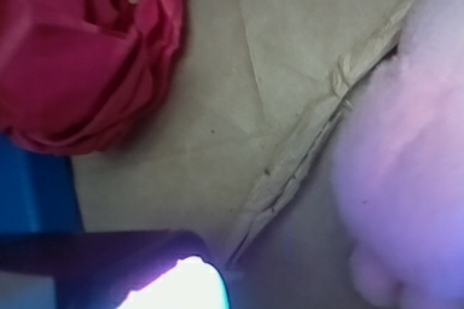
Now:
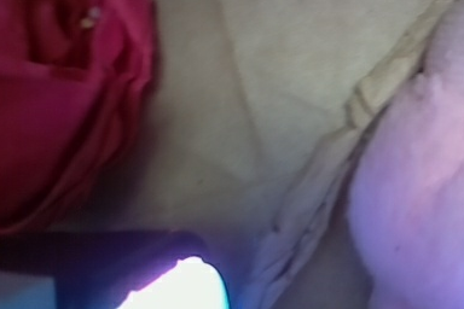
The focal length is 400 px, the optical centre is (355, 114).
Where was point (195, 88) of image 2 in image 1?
[214, 57]
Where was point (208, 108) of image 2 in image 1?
[223, 72]
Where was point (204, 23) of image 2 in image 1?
[224, 4]
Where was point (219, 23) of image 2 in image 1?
[235, 5]
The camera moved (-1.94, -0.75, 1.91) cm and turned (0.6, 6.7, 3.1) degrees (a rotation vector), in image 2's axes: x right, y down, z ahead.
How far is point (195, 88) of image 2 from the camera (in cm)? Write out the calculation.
In image 1: (214, 57)
Lens distortion: small
With the camera's turn undone = (214, 57) rotated by (-0.6, -6.7, -3.1) degrees = (156, 68)
Shift in x = 156 - 195 = -39 px
Pixels from centre = 156 - 355 = -199 px
Depth = (focal length * move right - pixels from centre * move ahead) / shift = (400 * (-1.94) - (-199) * 1.91) / (-39) = (-776 - (-380.09)) / (-39) = -395.91 / (-39) = 10.2 cm
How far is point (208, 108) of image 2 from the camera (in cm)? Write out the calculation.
In image 1: (223, 72)
Lens distortion: small
With the camera's turn undone = (223, 72) rotated by (-0.6, -6.7, -3.1) degrees = (167, 83)
Shift in x = 167 - 208 = -41 px
Pixels from centre = 167 - 355 = -188 px
Depth = (focal length * move right - pixels from centre * move ahead) / shift = (400 * (-1.94) - (-188) * 1.91) / (-41) = (-776 - (-359.08)) / (-41) = -416.92 / (-41) = 10.2 cm
